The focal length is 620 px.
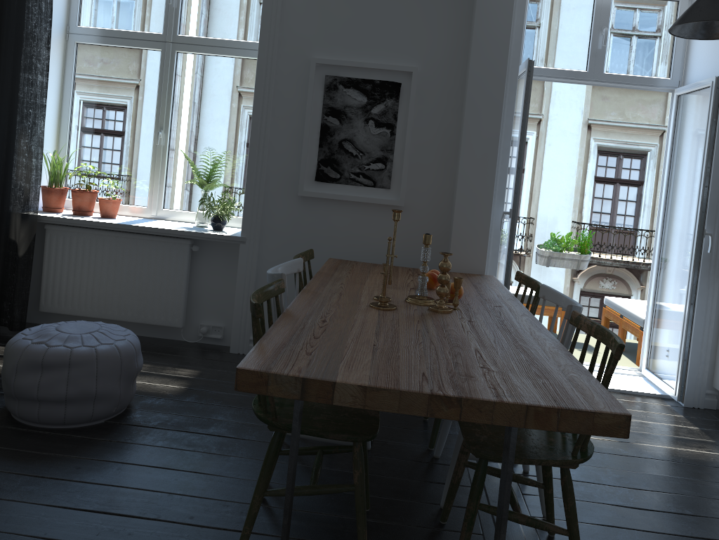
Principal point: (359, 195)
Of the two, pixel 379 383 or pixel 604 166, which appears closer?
pixel 379 383

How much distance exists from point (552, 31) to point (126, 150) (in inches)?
978

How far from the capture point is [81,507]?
2155 millimetres

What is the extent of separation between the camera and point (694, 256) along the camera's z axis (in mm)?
3792

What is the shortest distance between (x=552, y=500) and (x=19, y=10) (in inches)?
160

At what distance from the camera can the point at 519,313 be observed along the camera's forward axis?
106 inches

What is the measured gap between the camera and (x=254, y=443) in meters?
2.78

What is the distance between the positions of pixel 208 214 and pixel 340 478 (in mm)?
2214

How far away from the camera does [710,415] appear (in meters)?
3.79

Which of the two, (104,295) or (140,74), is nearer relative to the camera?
(104,295)

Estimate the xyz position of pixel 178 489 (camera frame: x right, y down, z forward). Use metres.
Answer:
(-0.68, 1.11, 2.34)

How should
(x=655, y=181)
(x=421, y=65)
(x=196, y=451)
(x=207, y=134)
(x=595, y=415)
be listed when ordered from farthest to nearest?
1. (x=655, y=181)
2. (x=207, y=134)
3. (x=421, y=65)
4. (x=196, y=451)
5. (x=595, y=415)

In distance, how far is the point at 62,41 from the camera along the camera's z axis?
4536 millimetres

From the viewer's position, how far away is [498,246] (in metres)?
3.93

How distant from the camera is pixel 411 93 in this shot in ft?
12.9

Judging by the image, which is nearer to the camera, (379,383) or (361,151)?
(379,383)

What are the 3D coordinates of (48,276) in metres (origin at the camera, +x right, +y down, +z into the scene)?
(-2.10, 0.54, 4.17)

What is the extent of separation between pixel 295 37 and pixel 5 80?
6.19 ft

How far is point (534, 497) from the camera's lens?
255cm

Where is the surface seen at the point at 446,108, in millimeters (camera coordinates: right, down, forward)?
(554, -559, 3953)

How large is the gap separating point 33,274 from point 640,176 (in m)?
11.0

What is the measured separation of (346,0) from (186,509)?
301 centimetres

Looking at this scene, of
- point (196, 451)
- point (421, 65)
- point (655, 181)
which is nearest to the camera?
point (196, 451)
